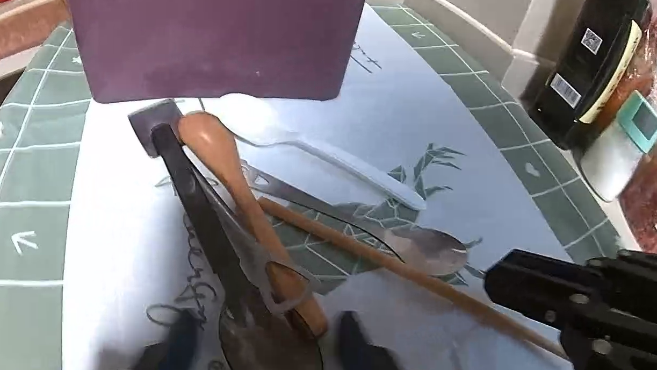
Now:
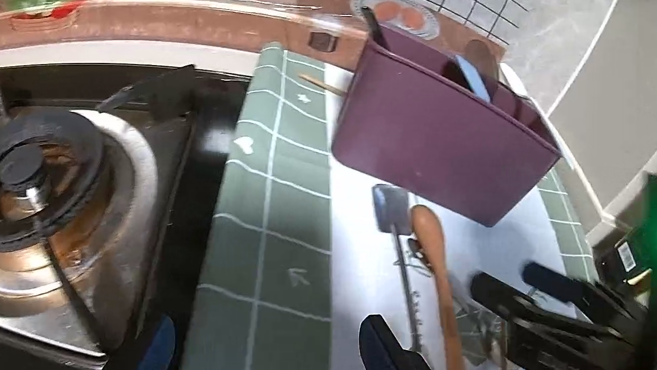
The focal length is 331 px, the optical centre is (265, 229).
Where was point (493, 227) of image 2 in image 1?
[339, 97]
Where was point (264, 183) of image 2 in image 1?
[6, 158]
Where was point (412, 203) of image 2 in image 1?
[189, 110]
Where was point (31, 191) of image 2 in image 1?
out of view
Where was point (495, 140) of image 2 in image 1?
out of view
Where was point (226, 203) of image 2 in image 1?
out of view
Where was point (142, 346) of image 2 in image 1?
on the gripper
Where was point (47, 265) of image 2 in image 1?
out of view
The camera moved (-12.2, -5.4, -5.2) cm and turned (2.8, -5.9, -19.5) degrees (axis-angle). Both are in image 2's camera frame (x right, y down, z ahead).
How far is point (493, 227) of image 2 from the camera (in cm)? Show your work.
Match in image 1: (339, 97)
Lens distortion: too large to triangulate
Depth ≈ 26.7 cm
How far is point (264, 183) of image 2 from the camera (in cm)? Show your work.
Match in image 1: (6, 158)
Lens distortion: too large to triangulate
Depth ≈ 22.7 cm
